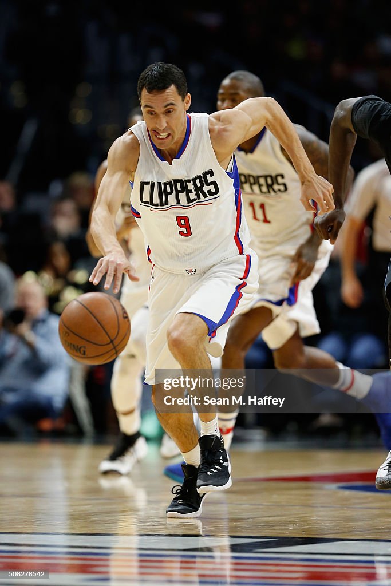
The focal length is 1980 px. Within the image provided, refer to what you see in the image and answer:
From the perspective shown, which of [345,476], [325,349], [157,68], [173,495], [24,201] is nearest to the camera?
[157,68]

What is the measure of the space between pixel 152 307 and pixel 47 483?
2.96 metres

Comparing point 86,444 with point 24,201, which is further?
point 24,201

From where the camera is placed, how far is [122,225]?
12516 millimetres

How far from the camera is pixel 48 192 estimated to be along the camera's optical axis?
27.9m

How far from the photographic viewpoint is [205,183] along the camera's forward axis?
9242 mm

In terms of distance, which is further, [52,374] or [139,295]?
[52,374]

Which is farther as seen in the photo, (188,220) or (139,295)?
(139,295)

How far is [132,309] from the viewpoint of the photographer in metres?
13.3

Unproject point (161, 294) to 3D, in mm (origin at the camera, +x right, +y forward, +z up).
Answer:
(-165, 9492, -7)

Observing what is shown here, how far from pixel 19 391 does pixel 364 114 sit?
11.7 metres

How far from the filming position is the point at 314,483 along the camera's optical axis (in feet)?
40.1

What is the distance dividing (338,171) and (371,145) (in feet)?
26.6

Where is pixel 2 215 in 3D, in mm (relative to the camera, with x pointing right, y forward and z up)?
(-2314, 23734, 931)

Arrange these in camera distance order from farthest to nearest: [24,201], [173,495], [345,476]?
[24,201] > [345,476] > [173,495]

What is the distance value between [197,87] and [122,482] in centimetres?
1391

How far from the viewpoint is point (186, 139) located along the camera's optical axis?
928cm

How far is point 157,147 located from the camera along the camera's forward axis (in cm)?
925

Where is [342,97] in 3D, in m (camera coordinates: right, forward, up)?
(1.83, 24.66, 2.44)

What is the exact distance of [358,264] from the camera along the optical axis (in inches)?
781

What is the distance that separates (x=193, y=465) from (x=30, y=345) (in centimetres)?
1101

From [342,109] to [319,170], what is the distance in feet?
7.25

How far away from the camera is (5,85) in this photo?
98.8 ft
